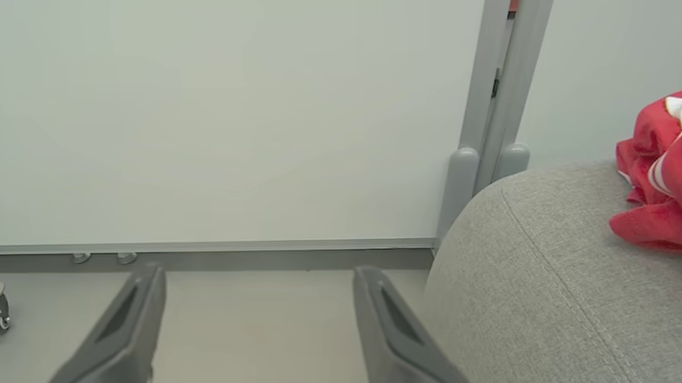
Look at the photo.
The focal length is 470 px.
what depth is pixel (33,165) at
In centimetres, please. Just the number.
66.9

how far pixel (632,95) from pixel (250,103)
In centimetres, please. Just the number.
50.8

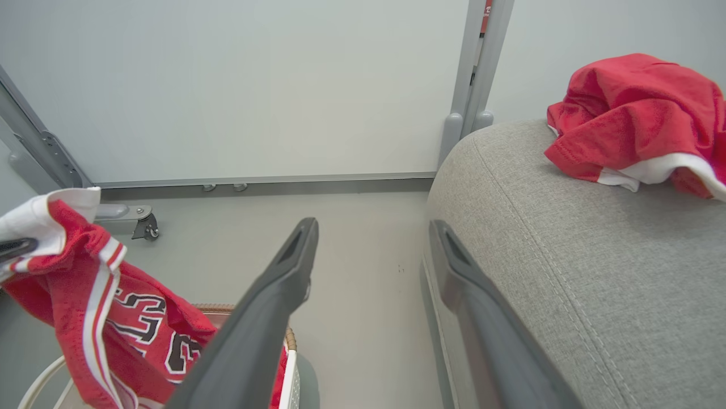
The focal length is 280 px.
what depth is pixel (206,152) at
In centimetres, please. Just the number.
67.5

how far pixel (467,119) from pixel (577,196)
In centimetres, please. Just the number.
43.8

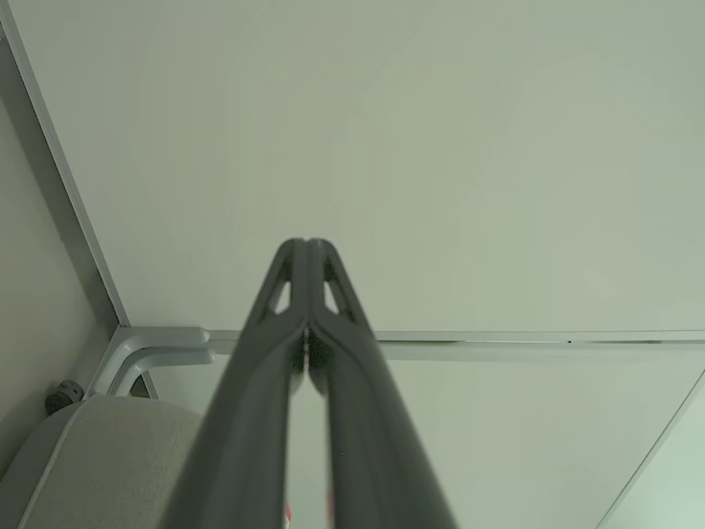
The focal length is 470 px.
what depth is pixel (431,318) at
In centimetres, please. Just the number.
87.7

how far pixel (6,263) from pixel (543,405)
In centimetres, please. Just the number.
103.3

